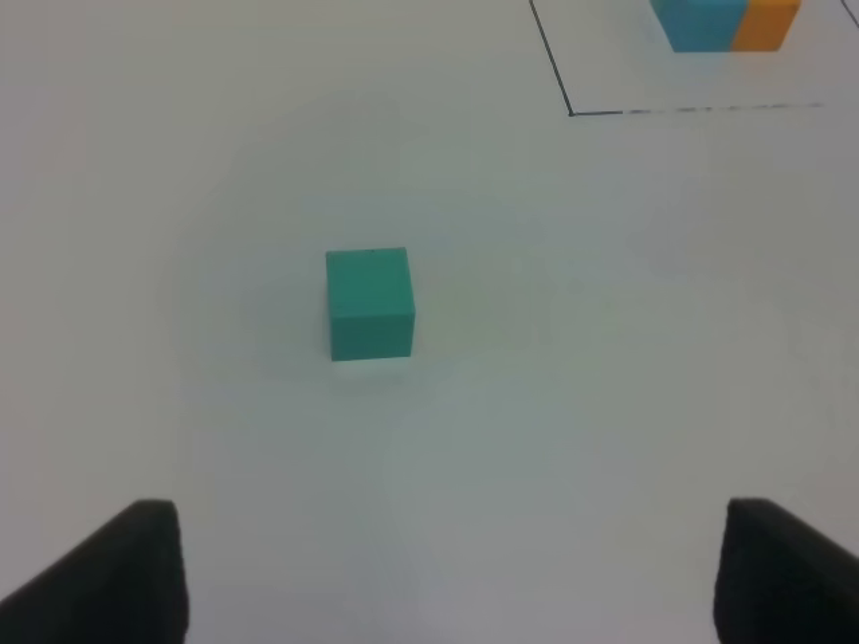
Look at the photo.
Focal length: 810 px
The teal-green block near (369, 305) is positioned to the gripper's left.
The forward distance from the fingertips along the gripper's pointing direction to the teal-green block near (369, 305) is 25.2 cm.
